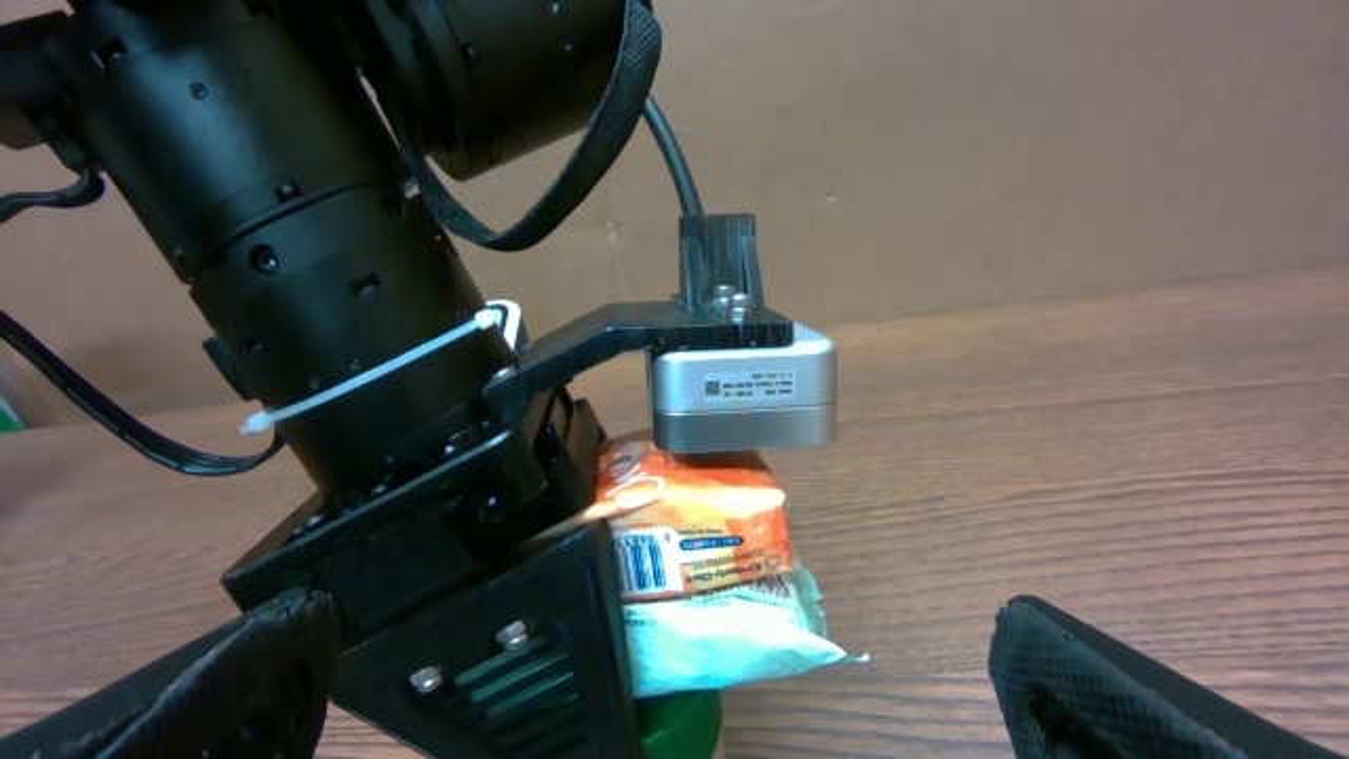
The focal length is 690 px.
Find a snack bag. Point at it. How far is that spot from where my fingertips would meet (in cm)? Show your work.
Where the fingertips would meet: pixel (667, 627), depth: about 9.5 cm
Snack bag: pixel (696, 515), depth: about 15.2 cm
Ahead = object depth - fingertip depth = 15.2 - 9.5 = 5.7 cm
Right of the fingertips: about 0.6 cm
Down from the fingertips: about -0.4 cm
Total distance = sqrt(ahead^2 + right^2 + down^2) = sqrt(5.7^2 + 0.6^2 + (-0.4)^2) = 5.7 cm
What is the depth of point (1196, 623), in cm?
27.9
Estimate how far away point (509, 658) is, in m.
0.146
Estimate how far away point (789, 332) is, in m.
0.152
